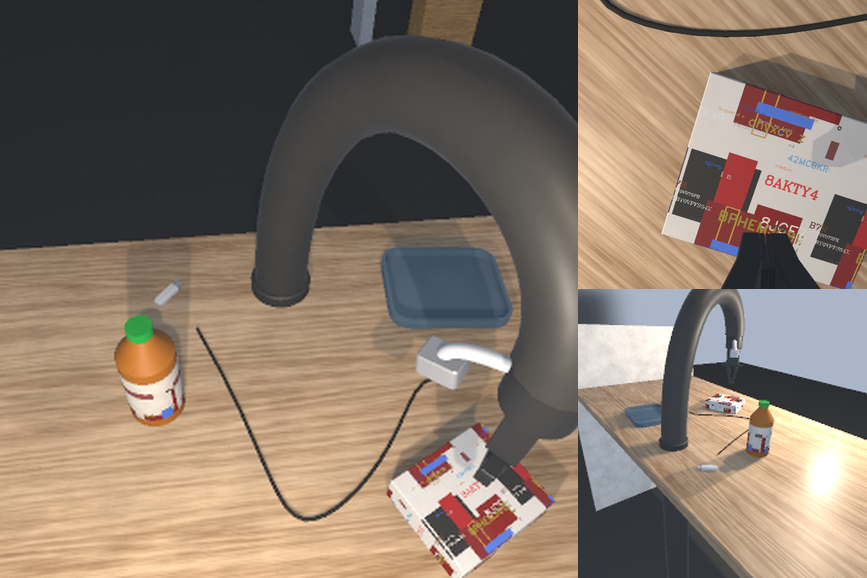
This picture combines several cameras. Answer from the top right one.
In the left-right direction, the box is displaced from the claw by 18mm to the right.
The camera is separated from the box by 202mm.
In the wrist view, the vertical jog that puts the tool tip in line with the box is 6mm up.
